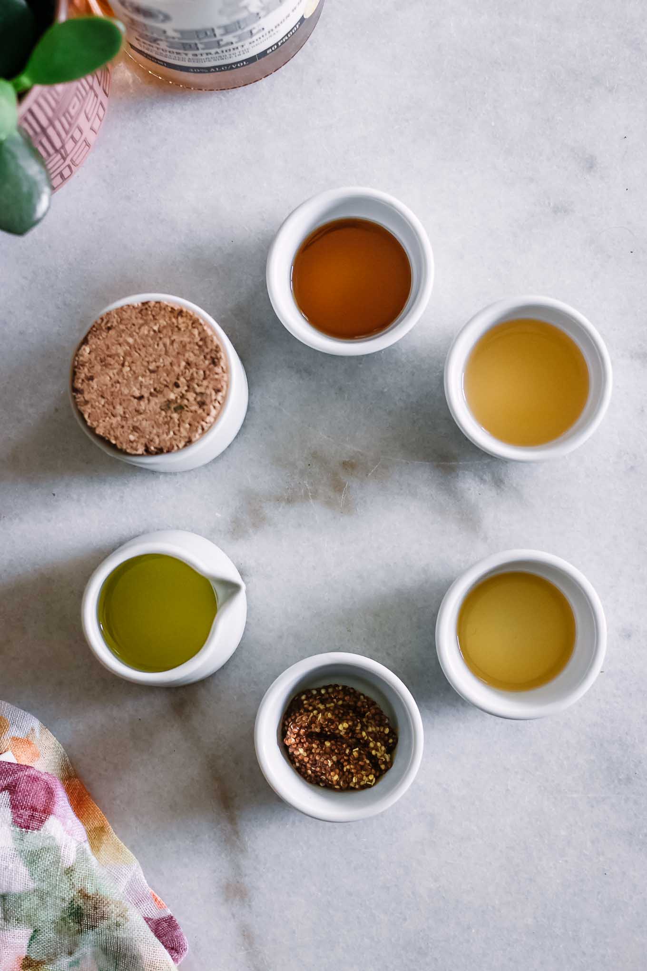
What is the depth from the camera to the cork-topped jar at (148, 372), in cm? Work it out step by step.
Edges: (68, 382), (248, 382)
Real span parallel to the image plane ≈ 7.2 cm
Apparent span = 248 - 68 = 180 px
Focal length ≈ 1680 px
Distance from the camera = focal length × real span / apparent span = 1680 × 7.2 / 180 = 67.2 cm
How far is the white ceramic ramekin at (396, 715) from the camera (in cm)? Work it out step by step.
Edges: (253, 736), (423, 736)
Real span parallel to the image plane ≈ 6.8 cm
Apparent span = 423 - 253 = 170 px
Distance from the camera = focal length × real span / apparent span = 1680 × 6.8 / 170 = 67.2 cm
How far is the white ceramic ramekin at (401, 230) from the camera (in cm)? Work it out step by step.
Edges: (265, 271), (434, 271)
Real span parallel to the image plane ≈ 6.8 cm
Apparent span = 434 - 265 = 169 px
Distance from the camera = focal length × real span / apparent span = 1680 × 6.8 / 169 = 67.6 cm
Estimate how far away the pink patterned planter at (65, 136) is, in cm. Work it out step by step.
Edges: (107, 67), (54, 191)
Real span parallel to the image plane ≈ 5.4 cm
Apparent span = √((107 - 54)² + (191 - 67)²) = 135 px
Distance from the camera = focal length × real span / apparent span = 1680 × 5.4 / 135 = 67.2 cm
